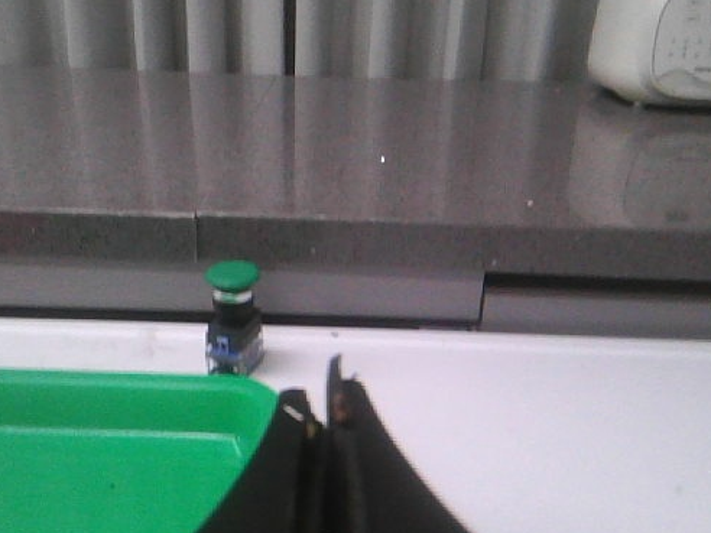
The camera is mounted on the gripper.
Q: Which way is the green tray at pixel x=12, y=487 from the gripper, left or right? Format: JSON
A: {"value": "left"}
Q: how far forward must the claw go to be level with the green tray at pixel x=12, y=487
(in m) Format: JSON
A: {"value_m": 0.224}
